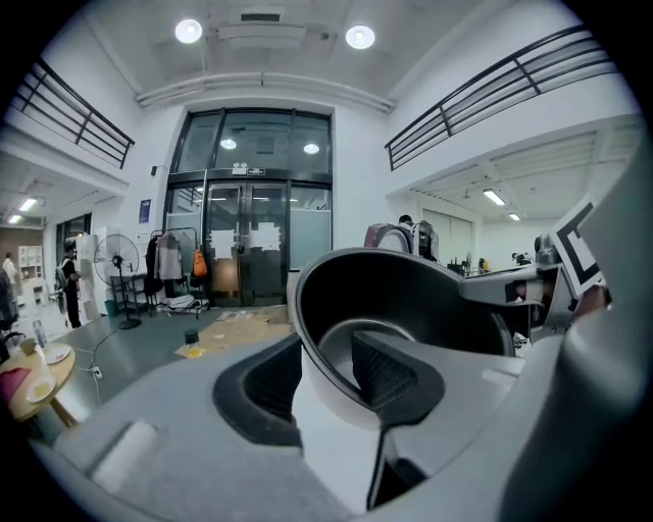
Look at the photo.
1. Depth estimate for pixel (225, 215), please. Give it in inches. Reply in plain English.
The distance between the lens and pixel (225, 215) is 99.8 inches.
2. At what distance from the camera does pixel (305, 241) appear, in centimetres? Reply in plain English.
The distance between the lens and pixel (305, 241) is 301.0 centimetres.
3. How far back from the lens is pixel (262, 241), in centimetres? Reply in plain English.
From the lens, pixel (262, 241) is about 276.5 centimetres away.
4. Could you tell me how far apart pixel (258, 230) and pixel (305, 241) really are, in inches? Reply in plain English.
The Euclidean distance from pixel (258, 230) to pixel (305, 241) measures 36.2 inches.
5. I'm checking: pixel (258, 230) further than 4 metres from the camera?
Nope
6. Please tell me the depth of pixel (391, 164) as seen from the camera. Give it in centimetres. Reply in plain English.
Looking through the camera, pixel (391, 164) is about 301.7 centimetres away.
